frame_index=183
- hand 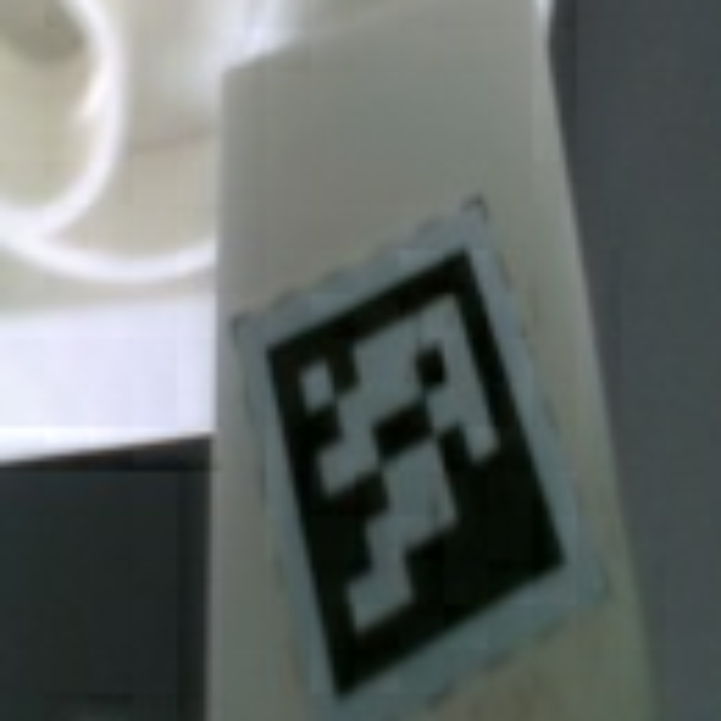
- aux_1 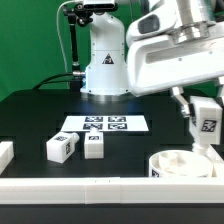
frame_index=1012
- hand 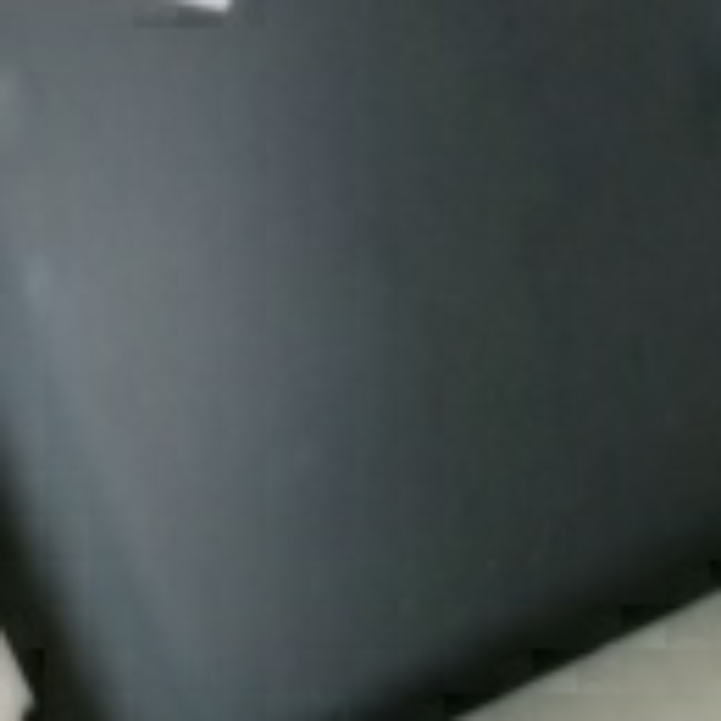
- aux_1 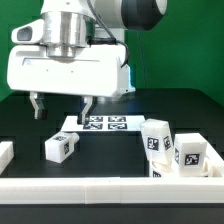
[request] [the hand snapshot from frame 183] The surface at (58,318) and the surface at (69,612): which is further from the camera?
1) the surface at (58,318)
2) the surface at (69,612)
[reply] 2
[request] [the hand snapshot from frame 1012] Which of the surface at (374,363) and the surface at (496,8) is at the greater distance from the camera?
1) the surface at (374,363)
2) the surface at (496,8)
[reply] 1
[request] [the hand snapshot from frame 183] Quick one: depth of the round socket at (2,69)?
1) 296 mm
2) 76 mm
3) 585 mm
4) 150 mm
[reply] 4
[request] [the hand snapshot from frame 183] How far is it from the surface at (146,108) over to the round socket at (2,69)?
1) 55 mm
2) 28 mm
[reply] 2
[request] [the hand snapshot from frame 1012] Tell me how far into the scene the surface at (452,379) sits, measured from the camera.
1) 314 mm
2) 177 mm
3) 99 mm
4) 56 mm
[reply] 2
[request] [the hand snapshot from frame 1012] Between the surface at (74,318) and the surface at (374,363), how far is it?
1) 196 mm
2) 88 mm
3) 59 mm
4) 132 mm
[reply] 3
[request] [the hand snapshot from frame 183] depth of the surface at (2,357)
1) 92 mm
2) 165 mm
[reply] 2
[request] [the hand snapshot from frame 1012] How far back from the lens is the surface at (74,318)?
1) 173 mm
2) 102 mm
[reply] 1
